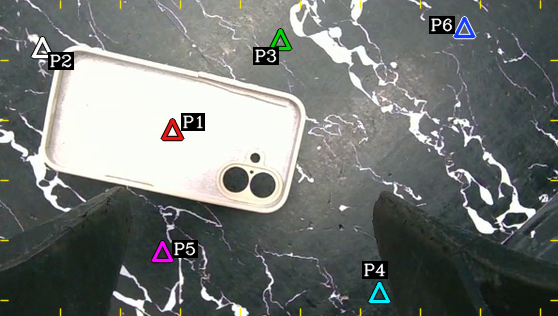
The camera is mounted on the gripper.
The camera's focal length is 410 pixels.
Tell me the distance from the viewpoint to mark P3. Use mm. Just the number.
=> 253
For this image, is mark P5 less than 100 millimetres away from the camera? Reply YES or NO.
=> NO.
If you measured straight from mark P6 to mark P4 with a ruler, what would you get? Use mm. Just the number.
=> 184
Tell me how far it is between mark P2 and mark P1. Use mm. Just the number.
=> 92
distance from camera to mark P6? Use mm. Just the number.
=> 267
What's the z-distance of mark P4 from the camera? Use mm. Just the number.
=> 282
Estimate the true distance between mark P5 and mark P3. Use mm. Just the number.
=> 154
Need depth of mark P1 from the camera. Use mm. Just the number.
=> 250
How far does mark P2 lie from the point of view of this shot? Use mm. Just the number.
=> 235
